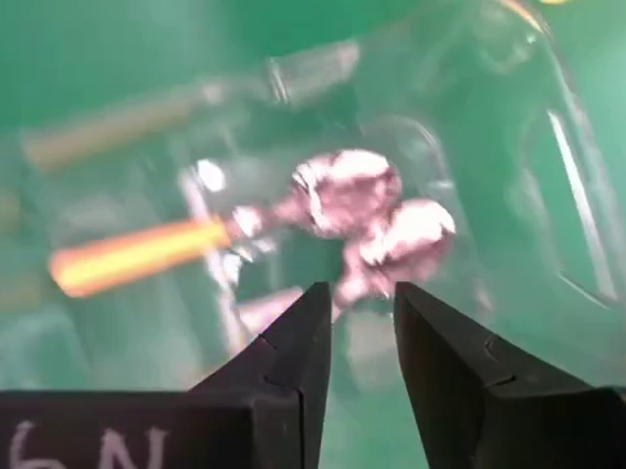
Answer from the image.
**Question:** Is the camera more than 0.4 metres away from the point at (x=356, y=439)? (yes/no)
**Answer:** No

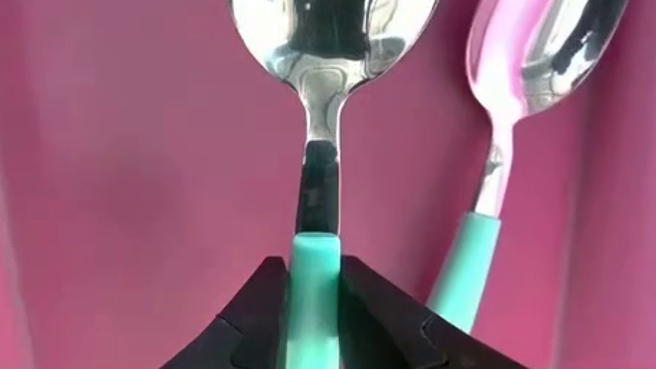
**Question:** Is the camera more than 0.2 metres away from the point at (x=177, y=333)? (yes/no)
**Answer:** No

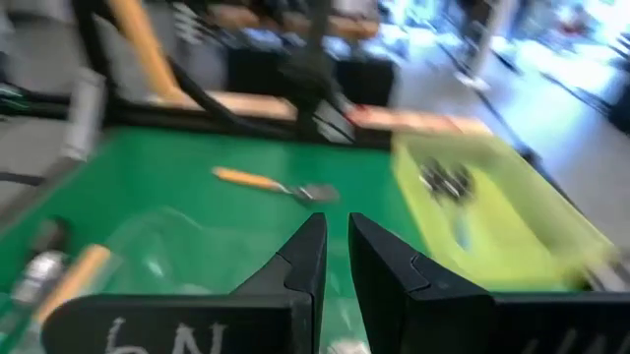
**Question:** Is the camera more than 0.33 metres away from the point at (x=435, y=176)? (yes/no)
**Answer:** Yes

